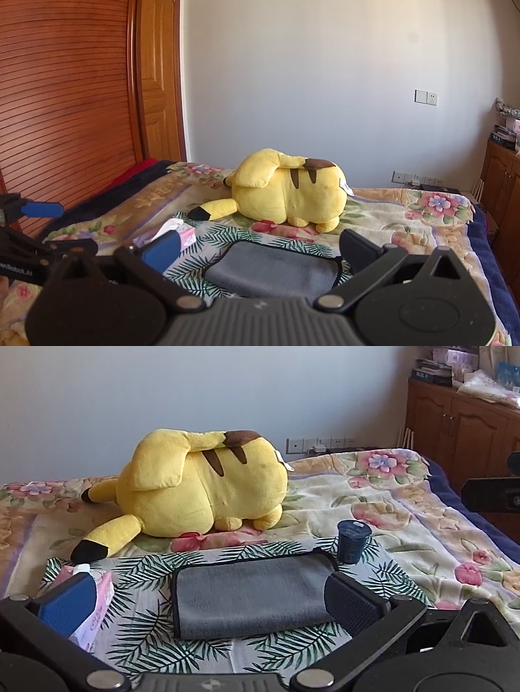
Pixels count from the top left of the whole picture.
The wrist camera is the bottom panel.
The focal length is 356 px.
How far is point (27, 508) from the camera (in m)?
0.804
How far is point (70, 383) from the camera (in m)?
1.506
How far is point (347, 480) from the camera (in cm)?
95.6
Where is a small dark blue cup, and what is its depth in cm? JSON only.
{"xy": [353, 542], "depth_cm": 58.6}
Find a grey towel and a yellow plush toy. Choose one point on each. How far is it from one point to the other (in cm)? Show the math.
Grey towel: pixel (250, 595), depth ≈ 53.1 cm
Yellow plush toy: pixel (205, 490), depth ≈ 72.8 cm
Difference in the image plane ≈ 17.9 cm
Depth difference = 72.8 − 53.1 = 19.7 cm
Straight-line distance = √(difference in the image plane² + depth difference²) = √(17.9² + 19.7²) = 26.6 cm
